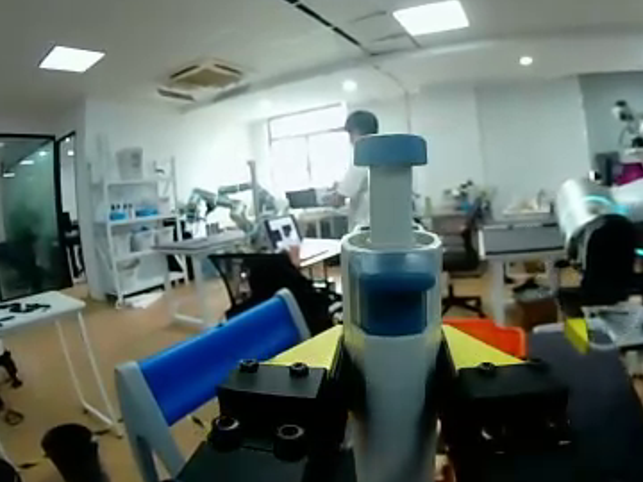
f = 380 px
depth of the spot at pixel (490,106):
476 centimeters
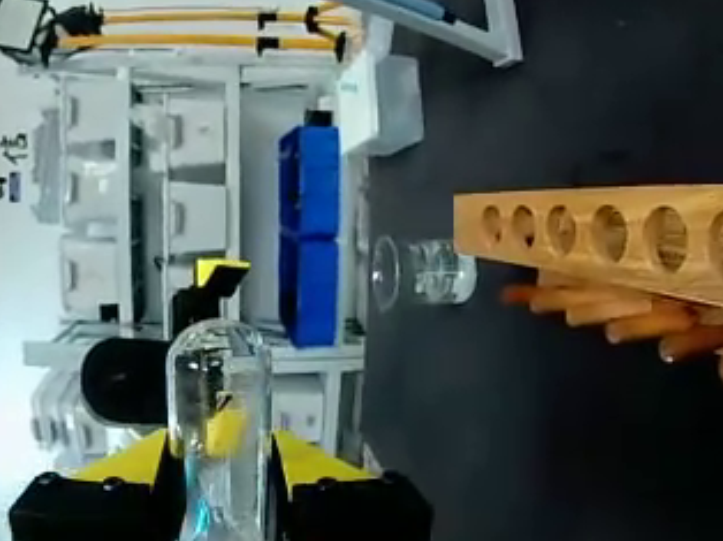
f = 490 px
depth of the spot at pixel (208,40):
152 centimeters
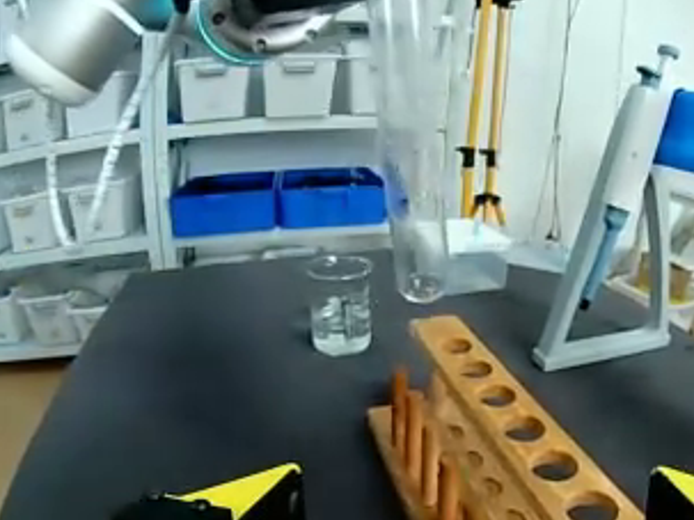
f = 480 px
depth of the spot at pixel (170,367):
46 centimeters
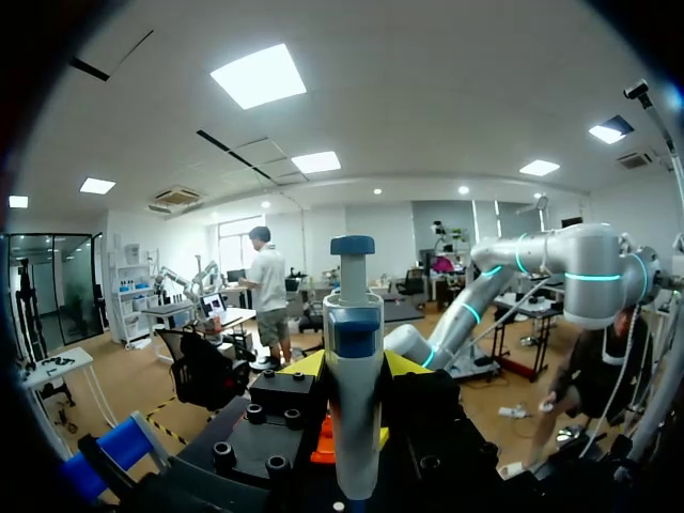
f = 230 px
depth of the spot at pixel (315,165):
294 centimeters
